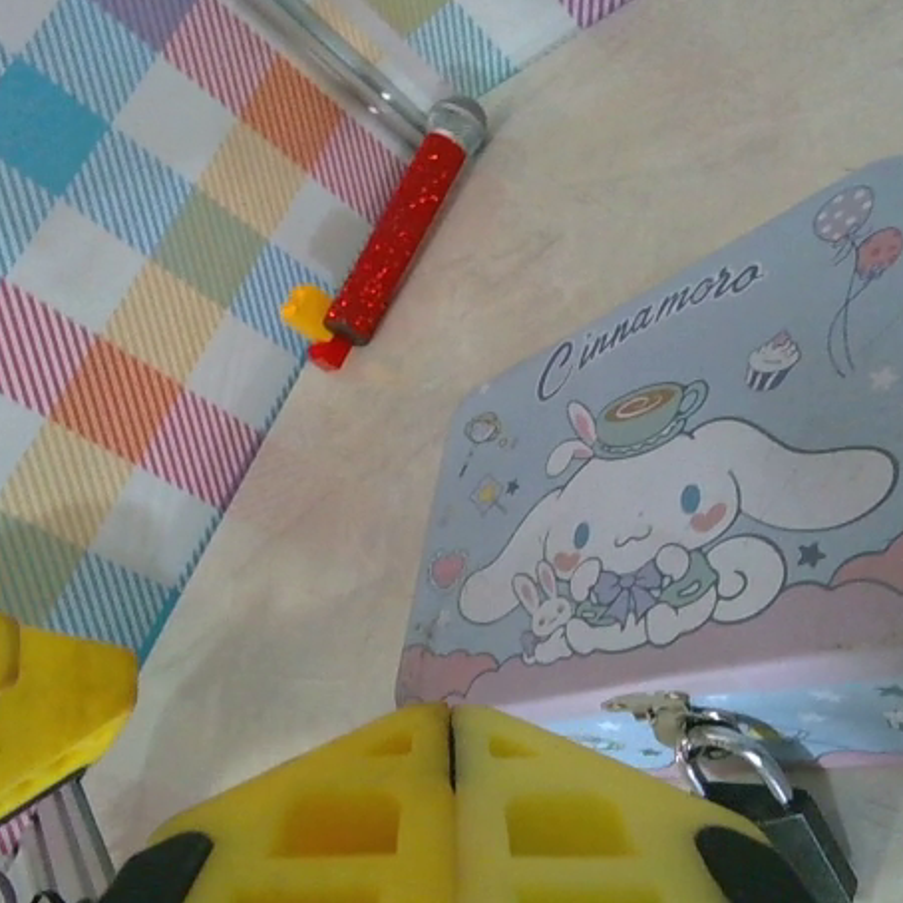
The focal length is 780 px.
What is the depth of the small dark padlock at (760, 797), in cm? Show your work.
Actual size ≈ 5.4 cm
Edge pixels: (689, 733), (856, 883)
Apparent size = sqrt((856 - 689)^2 + (883 - 733)^2) = 224 px
Distance from the camera = focal length * actual size / apparent size = 780 * 5.4 / 224 = 18.8 cm
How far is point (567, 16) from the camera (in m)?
0.66
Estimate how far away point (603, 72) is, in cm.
55.5
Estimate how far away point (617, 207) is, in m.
0.44
